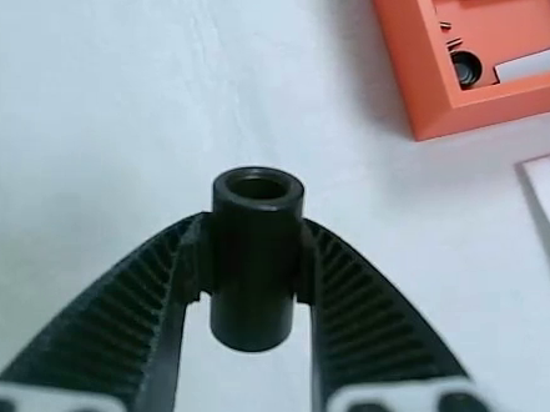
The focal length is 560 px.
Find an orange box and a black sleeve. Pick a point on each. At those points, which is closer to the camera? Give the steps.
Orange box: pixel (535, 96), depth ≈ 20.8 cm
Black sleeve: pixel (256, 282), depth ≈ 13.2 cm
Depths: 13.2 < 20.8
Closer to the camera: black sleeve
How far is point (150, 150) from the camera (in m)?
0.243
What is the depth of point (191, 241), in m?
0.126
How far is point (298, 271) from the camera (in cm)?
13.6
